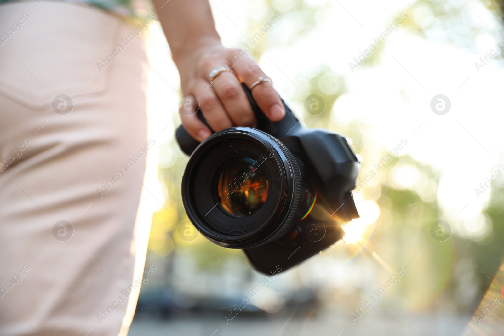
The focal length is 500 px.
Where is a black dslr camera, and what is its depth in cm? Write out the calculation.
Pixel: (269, 189)
Endpoints: (183, 177), (352, 200)
Size in pixels = √((352 − 183)² + (200 − 177)²) = 171 px
Actual size ≈ 12.0 cm
Depth = focal length × actual size / size in pixels = 500 × 12.0 / 171 = 35.1 cm
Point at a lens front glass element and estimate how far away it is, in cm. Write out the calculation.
Pixel: (242, 187)
Endpoints: (241, 216), (243, 157)
Size in pixels = √((243 − 241)² + (216 − 157)²) = 59 px
Actual size ≈ 4.2 cm
Depth = focal length × actual size / size in pixels = 500 × 4.2 / 59 = 35.6 cm
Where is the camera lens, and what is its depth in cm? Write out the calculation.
Pixel: (242, 188)
Endpoints: (189, 160), (300, 219)
Size in pixels = √((300 − 189)² + (219 − 160)²) = 126 px
Actual size ≈ 8.5 cm
Depth = focal length × actual size / size in pixels = 500 × 8.5 / 126 = 33.7 cm
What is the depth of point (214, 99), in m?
0.333
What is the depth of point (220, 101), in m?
0.338
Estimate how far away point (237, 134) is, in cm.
32.6
